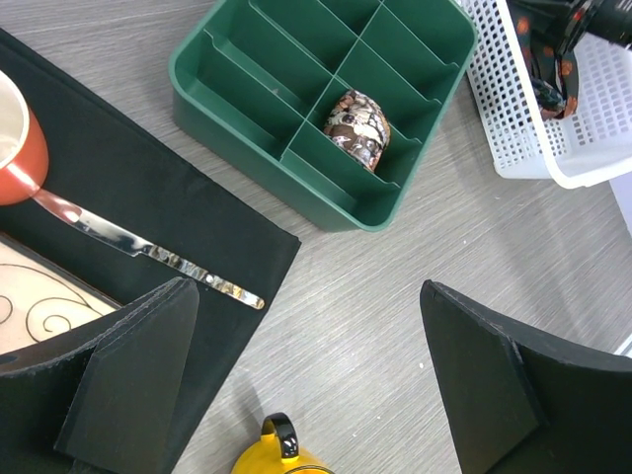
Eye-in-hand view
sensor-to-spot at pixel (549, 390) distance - 3 inches.
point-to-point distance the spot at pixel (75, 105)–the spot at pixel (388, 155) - 12 inches.
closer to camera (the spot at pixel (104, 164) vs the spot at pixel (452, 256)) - The spot at pixel (104, 164).
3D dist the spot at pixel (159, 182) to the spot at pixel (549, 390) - 14 inches.
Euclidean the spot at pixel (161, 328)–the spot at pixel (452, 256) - 18 inches.
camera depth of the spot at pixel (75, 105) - 13 inches.
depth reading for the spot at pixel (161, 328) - 4 inches.
